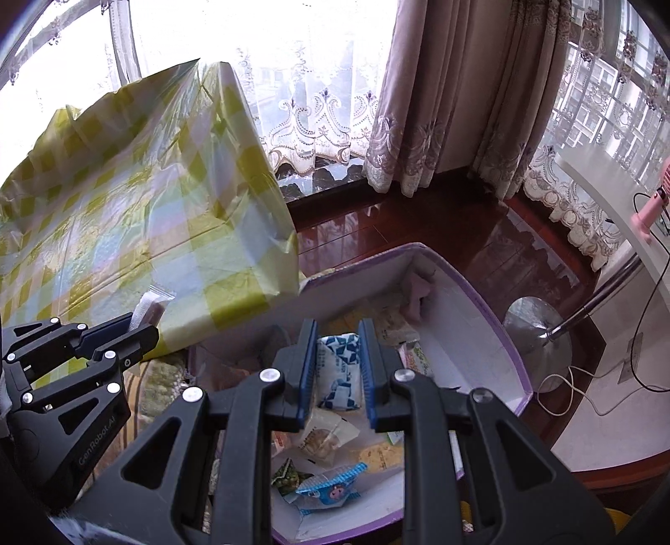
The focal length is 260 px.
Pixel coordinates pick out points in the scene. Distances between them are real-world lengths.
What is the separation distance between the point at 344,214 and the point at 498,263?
809mm

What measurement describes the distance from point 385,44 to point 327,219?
833mm

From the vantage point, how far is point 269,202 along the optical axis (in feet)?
0.861

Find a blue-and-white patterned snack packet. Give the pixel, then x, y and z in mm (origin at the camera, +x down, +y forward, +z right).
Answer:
[339, 373], at (47, 100, 0)

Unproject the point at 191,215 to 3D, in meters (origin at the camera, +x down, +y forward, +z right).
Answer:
(-0.060, 0.293, -0.191)

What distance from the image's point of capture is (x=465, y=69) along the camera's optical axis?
77.0 cm

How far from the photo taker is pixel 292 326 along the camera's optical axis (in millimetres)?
323

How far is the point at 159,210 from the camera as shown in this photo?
0.977ft

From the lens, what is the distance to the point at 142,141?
407 mm

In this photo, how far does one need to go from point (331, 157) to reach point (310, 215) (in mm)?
292

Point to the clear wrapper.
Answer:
(146, 312)

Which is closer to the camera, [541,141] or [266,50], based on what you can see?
[266,50]

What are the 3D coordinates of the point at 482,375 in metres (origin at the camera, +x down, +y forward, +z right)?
(0.154, 0.283, 0.193)

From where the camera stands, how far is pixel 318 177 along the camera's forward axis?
120.7 cm

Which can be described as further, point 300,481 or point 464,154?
point 464,154

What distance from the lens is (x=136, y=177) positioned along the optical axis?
35.5 cm

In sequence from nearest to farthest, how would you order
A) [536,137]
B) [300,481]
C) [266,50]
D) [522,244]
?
[300,481]
[266,50]
[536,137]
[522,244]

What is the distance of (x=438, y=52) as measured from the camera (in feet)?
1.972

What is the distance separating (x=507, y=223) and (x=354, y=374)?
1.585 metres
